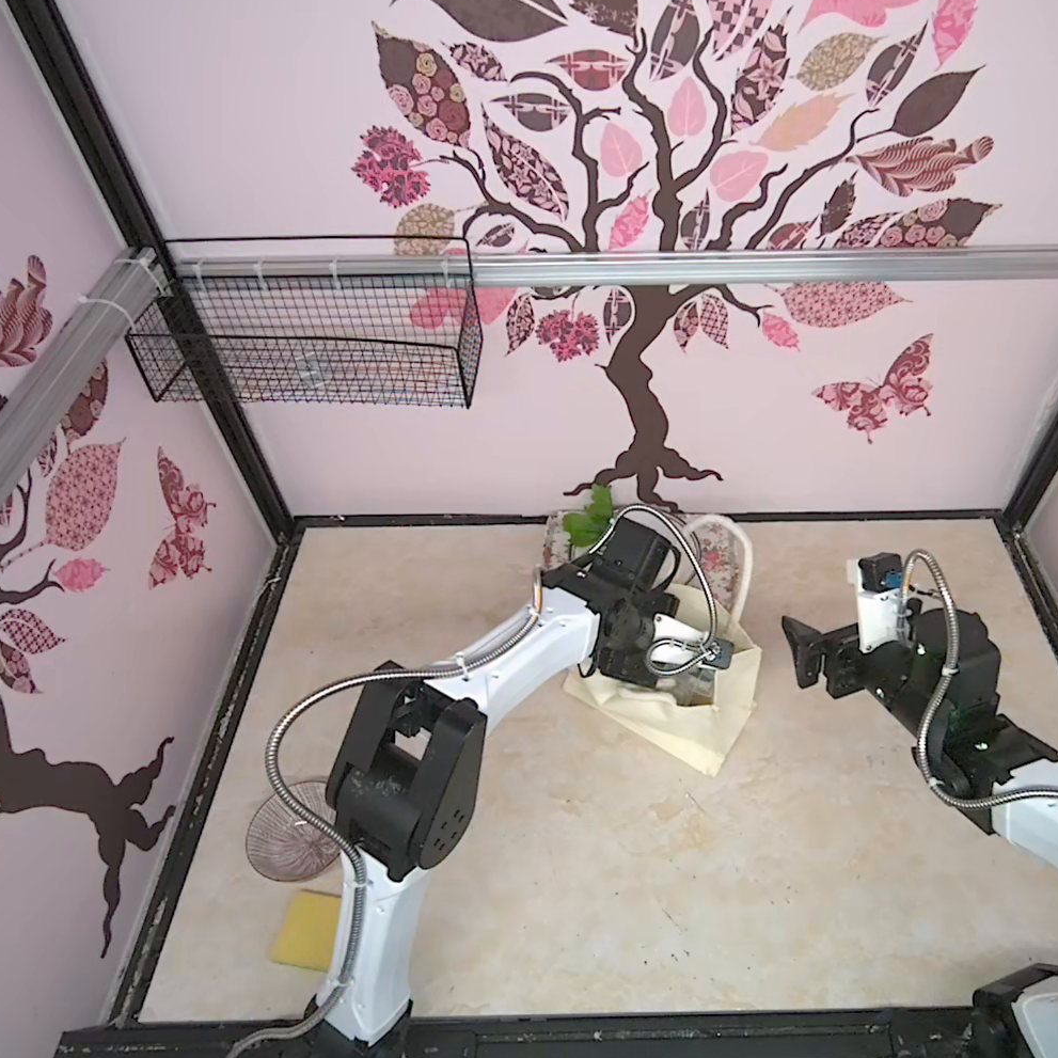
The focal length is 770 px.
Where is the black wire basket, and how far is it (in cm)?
(347, 320), 108.4 cm
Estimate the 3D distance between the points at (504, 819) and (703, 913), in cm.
25.5
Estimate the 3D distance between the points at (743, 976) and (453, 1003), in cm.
30.1
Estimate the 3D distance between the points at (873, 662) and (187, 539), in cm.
86.5
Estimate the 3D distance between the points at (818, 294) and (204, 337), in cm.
78.7
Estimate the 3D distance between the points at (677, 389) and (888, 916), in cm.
73.2
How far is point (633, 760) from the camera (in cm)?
97.2
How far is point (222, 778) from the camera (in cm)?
95.1
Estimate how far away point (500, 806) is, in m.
0.930
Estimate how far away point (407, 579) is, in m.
1.176
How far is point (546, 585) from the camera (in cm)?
69.9
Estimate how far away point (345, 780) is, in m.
0.553
